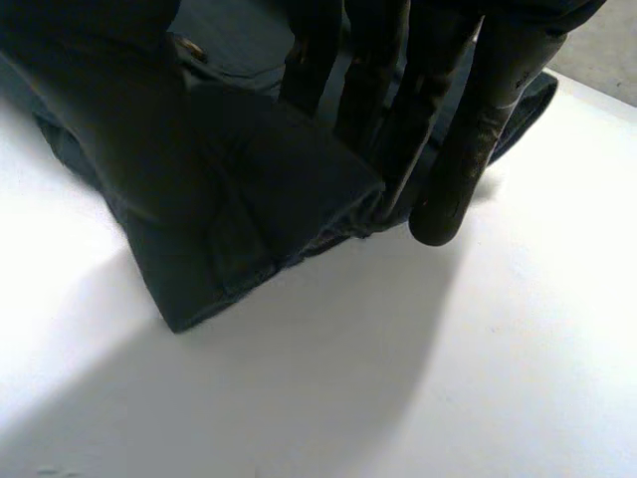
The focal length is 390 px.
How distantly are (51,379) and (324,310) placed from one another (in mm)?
89

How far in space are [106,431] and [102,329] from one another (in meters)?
0.03

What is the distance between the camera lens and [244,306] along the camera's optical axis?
0.459 feet

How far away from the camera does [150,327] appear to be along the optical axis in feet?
0.41

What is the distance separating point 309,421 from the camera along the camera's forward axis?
0.12m

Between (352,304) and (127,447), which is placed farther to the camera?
(352,304)

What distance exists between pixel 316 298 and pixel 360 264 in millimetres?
29

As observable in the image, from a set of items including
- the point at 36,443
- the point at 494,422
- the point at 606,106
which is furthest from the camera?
the point at 606,106

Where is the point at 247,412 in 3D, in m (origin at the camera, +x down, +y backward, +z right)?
(0.053, -0.118, -0.020)

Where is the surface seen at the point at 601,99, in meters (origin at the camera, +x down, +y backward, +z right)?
(-0.202, -0.573, 0.423)

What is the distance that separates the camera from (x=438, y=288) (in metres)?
0.18

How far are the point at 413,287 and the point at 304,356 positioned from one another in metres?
0.06

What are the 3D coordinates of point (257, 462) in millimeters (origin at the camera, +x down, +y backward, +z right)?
(64, -110, -16)

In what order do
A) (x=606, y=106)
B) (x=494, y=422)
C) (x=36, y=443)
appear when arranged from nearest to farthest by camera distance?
(x=36, y=443) < (x=494, y=422) < (x=606, y=106)

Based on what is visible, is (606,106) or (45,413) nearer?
(45,413)

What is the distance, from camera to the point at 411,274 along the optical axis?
0.575ft

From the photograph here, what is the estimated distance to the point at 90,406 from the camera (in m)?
0.11

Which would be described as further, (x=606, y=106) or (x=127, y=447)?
(x=606, y=106)

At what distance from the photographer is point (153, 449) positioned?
4.12 inches

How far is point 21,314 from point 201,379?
58 millimetres

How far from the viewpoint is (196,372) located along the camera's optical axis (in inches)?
4.76

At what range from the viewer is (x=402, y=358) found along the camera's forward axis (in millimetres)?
147
